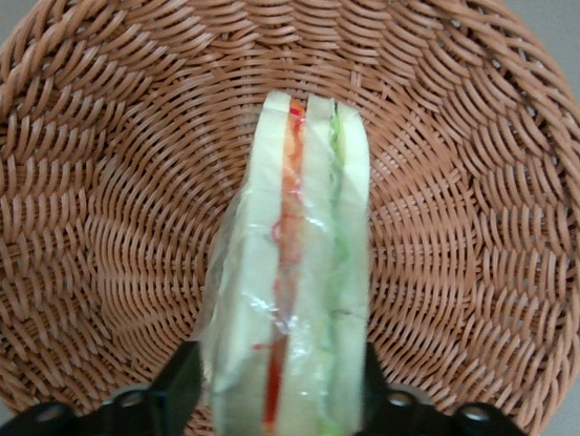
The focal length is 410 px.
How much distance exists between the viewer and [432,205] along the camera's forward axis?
208mm

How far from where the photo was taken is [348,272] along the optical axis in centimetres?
14.4

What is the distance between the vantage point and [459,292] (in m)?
0.213

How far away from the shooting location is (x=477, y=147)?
7.49 inches

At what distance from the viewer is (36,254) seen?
0.213m

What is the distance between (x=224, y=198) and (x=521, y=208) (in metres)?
0.148

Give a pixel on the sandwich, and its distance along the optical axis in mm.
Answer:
(298, 287), 133 mm

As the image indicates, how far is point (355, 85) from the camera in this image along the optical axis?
0.658ft

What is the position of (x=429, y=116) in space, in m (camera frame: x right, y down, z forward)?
(0.070, -0.051, 0.201)

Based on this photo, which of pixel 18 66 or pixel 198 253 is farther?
pixel 198 253

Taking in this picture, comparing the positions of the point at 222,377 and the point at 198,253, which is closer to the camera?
the point at 222,377

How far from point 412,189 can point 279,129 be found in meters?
0.079

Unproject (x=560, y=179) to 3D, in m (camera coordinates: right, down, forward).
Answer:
(0.115, -0.016, 0.167)

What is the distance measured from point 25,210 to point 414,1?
203mm

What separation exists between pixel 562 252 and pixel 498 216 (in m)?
0.034

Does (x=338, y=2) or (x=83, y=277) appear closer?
(x=338, y=2)

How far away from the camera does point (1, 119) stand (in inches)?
7.08

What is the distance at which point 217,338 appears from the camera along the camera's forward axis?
13.7 centimetres
